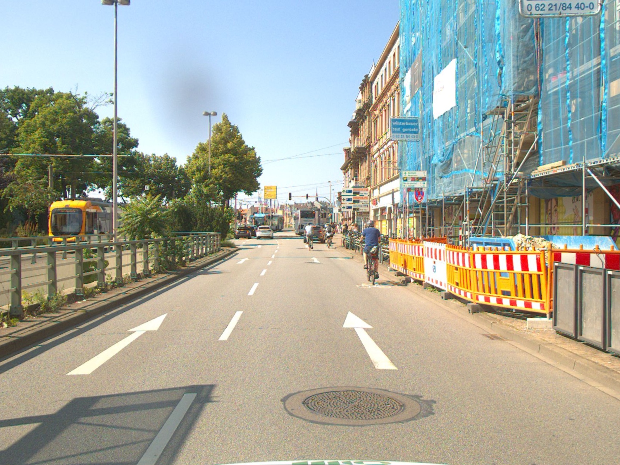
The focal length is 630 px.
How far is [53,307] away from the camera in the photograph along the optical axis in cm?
1135

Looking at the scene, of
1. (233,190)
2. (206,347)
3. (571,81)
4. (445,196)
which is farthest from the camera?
(233,190)

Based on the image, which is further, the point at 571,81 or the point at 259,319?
the point at 571,81

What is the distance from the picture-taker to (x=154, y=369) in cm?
696

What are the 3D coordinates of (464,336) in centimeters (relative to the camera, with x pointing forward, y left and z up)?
(931, -229, -148)

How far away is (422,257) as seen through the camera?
53.3 feet

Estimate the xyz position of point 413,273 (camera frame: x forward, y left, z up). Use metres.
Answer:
(17.25, -2.85, -1.08)

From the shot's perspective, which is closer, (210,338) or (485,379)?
(485,379)

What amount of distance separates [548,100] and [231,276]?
36.2 ft

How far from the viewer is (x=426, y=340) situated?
8.93 meters

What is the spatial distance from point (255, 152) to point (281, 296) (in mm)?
58103

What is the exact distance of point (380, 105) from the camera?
57.6 metres

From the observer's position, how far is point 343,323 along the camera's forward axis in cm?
1057

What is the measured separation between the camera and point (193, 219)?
44616 millimetres

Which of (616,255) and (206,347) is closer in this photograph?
(206,347)

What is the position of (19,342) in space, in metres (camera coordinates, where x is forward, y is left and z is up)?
(8.53, 3.96, -1.43)

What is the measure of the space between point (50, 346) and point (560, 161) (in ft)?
38.3

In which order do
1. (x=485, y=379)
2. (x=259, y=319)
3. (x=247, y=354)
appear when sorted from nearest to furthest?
(x=485, y=379) < (x=247, y=354) < (x=259, y=319)

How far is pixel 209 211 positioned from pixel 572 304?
125 feet

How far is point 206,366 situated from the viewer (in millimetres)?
7023

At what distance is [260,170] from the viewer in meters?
74.0

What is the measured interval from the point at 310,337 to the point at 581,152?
8184mm

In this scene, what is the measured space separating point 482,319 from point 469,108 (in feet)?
42.1
